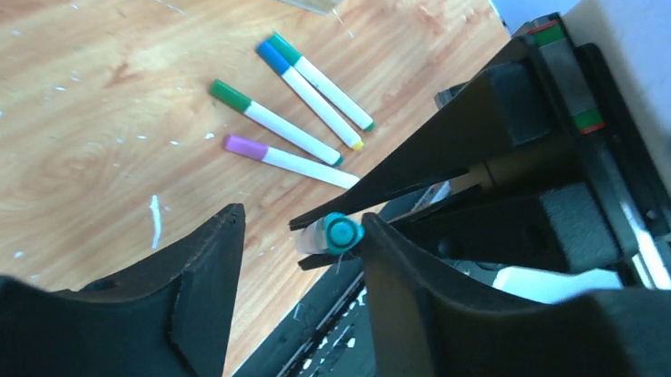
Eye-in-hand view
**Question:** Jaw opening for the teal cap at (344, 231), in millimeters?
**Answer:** 12 millimeters

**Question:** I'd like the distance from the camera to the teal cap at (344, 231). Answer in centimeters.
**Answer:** 11.6 centimeters

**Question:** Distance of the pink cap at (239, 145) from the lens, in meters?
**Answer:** 0.286 meters

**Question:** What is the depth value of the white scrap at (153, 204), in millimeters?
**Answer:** 252 millimeters

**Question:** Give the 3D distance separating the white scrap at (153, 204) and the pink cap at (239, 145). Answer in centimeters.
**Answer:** 7.2 centimeters

